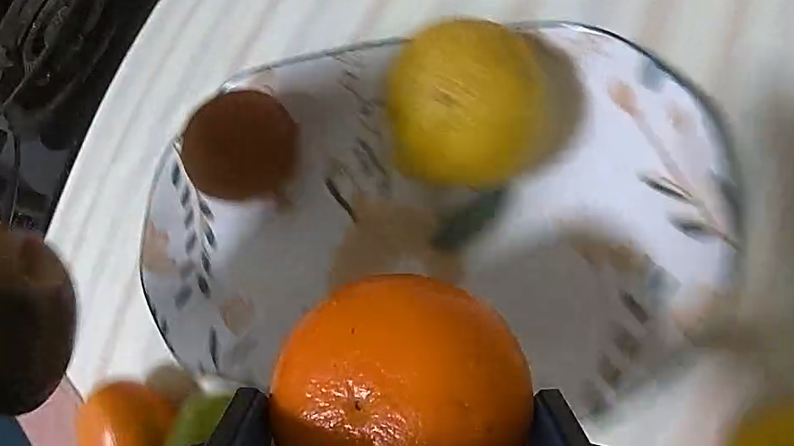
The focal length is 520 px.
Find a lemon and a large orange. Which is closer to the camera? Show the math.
Lemon: at (467, 81), depth ≈ 15.8 cm
Large orange: at (402, 385), depth ≈ 9.9 cm
Compare the depths: 9.9 < 15.8
Closer: large orange
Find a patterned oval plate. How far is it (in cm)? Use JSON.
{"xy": [603, 252], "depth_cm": 18.6}
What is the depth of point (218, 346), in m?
0.24
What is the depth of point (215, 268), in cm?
26.3
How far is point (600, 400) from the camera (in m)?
0.16
